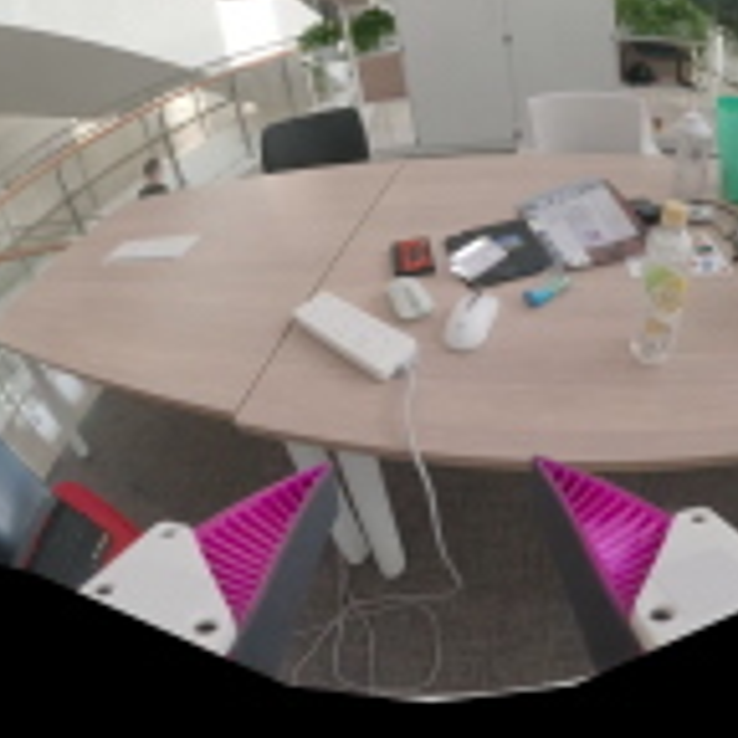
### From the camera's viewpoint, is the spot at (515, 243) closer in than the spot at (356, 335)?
No

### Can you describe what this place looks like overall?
It looks like a bright indoor office or shared work area, with a light wood-topped table holding a scatter of small items. Behind it are chairs, pale cabinets, green plants and a railing along the left side. Two magenta-and-grey gripper fingers reach in from the bottom.

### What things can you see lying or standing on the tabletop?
There is a white power strip with a cable, a white computer mouse, a small pale rounded object, a red and black item, a small blue object, papers, a dark folder-like item, clear bottles and a green container.

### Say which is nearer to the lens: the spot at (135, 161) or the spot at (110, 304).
It looks like the spot at (110, 304) is nearer.

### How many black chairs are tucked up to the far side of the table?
Just one.

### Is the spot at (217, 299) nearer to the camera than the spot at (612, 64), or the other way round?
The spot at (217, 299), it seems.

